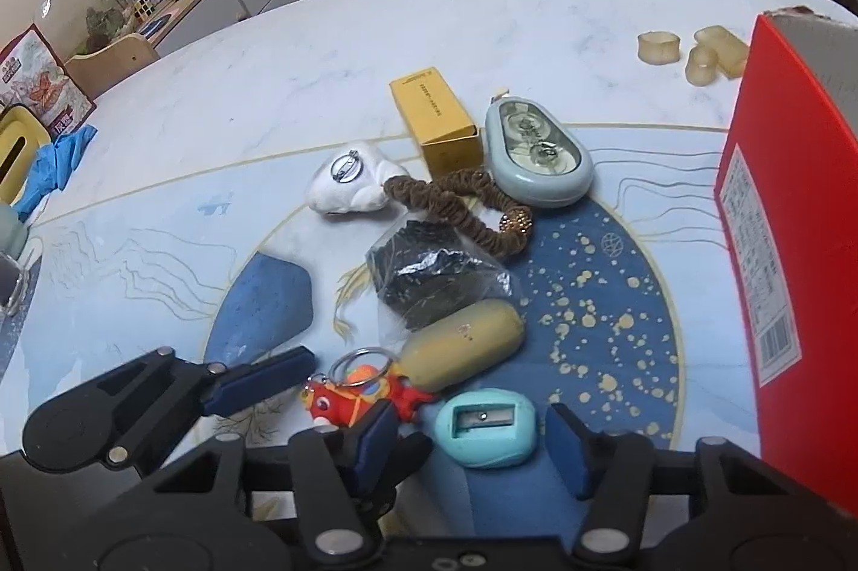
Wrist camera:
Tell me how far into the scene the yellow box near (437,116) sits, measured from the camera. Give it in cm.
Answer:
22.8 cm.
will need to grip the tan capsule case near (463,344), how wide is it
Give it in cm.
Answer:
2.7 cm.
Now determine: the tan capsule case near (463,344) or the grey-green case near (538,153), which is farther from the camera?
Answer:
The grey-green case.
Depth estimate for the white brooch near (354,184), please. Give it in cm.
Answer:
23.1 cm.
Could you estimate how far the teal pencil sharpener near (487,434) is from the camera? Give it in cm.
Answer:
16.3 cm.
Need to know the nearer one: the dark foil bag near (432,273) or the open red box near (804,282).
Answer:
The open red box.
